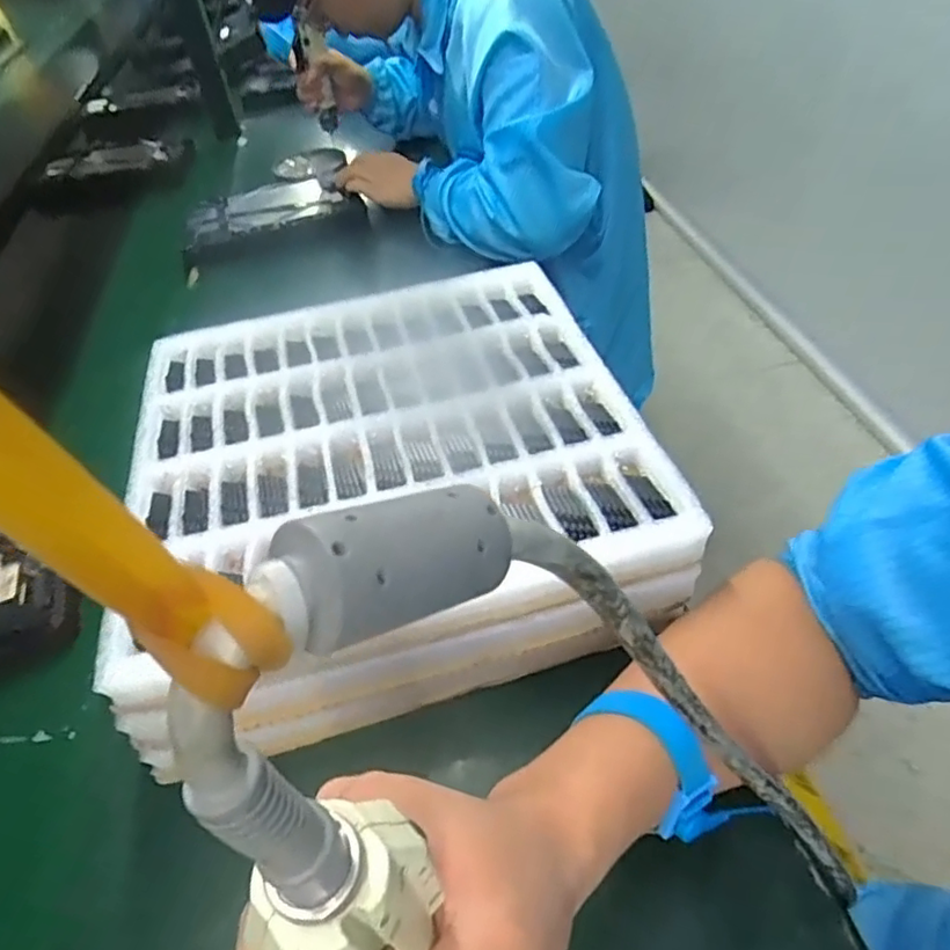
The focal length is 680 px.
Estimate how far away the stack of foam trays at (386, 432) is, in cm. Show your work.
Opposite edges: (94, 688), (697, 496)
True size ~ 46.8 cm
Apparent size = sqrt((697 - 94)**2 + (688 - 496)**2) = 633 px
Depth = focal length * true size / apparent size = 680 * 46.8 / 633 = 50.3 cm
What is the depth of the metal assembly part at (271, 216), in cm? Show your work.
Opposite edges: (187, 245), (356, 201)
True size ~ 23.7 cm
Apparent size = sqrt((356 - 187)**2 + (245 - 201)**2) = 175 px
Depth = focal length * true size / apparent size = 680 * 23.7 / 175 = 92.1 cm
